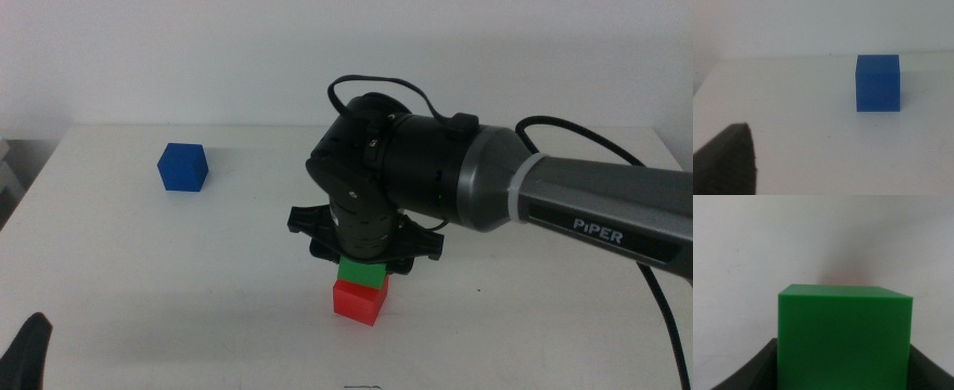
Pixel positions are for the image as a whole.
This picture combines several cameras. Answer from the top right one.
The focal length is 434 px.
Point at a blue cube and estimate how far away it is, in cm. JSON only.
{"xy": [878, 82], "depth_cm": 48.7}
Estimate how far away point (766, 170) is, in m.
0.416
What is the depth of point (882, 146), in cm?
44.7
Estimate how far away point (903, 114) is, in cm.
50.2
